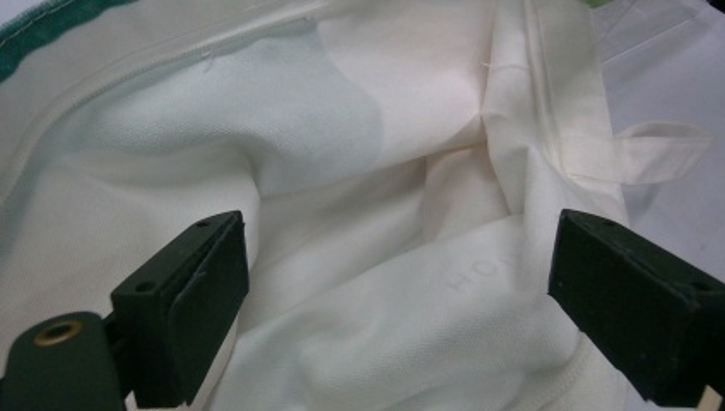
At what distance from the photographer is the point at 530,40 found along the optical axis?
197 millimetres

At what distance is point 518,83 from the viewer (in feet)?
0.637

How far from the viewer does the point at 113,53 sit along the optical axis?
135 mm

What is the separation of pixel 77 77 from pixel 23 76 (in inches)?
0.57

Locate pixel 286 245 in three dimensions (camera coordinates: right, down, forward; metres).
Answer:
(-0.039, 0.020, 0.188)

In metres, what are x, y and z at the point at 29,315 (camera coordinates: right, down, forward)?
(-0.100, 0.033, 0.111)

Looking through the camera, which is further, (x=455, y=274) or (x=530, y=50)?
(x=530, y=50)

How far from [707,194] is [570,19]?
18.5cm

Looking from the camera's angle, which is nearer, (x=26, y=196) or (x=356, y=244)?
(x=26, y=196)

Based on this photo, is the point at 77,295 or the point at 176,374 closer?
the point at 176,374

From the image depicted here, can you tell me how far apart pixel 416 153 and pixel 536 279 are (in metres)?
0.095

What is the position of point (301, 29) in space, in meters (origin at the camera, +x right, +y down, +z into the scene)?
(-0.029, -0.082, 0.173)

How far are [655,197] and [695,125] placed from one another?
0.102 m

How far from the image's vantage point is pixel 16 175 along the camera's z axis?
0.115 meters

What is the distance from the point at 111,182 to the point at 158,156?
2.0cm

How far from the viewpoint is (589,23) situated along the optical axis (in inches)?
7.47

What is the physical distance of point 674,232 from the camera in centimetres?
24.5

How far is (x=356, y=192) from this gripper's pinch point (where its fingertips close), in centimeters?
9.1

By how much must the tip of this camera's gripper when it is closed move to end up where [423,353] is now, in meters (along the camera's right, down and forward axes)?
(0.010, 0.041, 0.008)

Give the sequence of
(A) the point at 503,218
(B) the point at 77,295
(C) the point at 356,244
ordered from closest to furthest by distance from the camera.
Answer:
(B) the point at 77,295
(A) the point at 503,218
(C) the point at 356,244

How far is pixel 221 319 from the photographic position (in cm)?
8.1

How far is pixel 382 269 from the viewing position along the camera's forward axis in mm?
158

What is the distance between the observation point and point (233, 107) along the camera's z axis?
0.478ft

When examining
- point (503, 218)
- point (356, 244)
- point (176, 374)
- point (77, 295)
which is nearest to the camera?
point (176, 374)

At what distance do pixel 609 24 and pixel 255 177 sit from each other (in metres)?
0.378

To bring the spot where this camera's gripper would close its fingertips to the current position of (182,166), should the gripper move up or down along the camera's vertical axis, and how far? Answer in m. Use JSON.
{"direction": "up", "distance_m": 0.023}

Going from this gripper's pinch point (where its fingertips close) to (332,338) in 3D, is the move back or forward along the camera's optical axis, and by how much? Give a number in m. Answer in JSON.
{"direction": "forward", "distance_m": 0.027}
